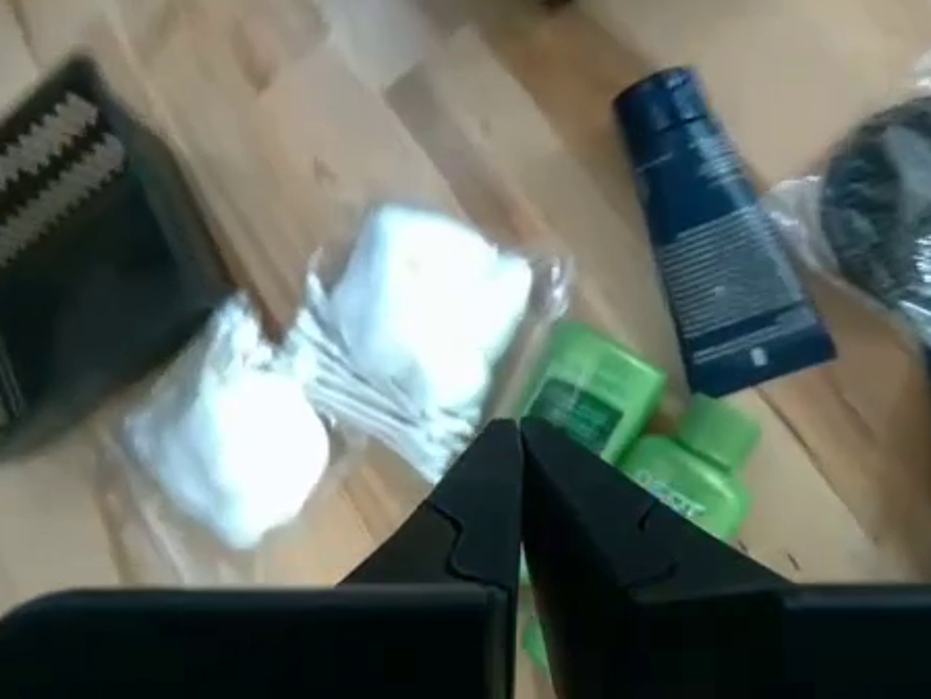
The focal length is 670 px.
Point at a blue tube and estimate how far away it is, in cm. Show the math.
Position in the image: (751, 332)
Edges: (663, 73), (766, 380)
Span in the image = √((766 − 663)² + (380 − 73)²) = 324 px
Actual span ≈ 10.1 cm
Distance from the camera = focal length × actual span ÷ span in the image = 670 × 10.1 ÷ 324 = 20.9 cm
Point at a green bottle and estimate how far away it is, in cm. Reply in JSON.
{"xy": [683, 467], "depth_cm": 19.9}
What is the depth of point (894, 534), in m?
0.199
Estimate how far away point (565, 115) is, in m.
0.244
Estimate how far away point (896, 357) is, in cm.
20.4
